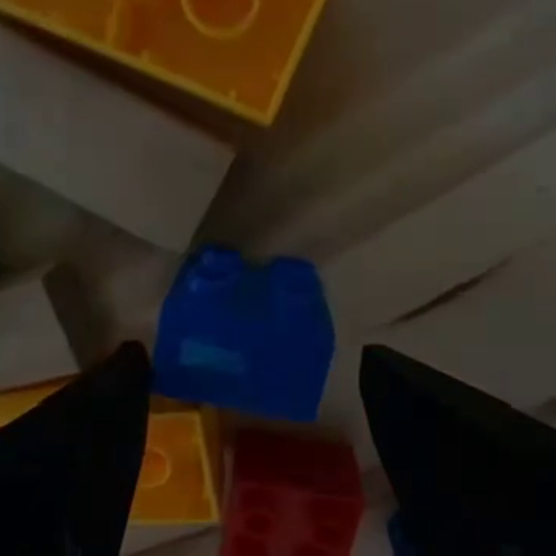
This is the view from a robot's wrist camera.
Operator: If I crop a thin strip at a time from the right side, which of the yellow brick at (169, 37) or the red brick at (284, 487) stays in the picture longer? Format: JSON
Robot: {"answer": "the yellow brick"}
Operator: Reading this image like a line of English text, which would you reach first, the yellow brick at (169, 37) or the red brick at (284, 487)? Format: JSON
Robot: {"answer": "the yellow brick"}
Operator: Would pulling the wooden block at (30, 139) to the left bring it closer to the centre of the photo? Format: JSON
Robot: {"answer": "no"}
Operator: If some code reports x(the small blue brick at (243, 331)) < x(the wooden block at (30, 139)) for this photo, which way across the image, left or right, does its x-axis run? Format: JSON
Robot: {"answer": "left"}
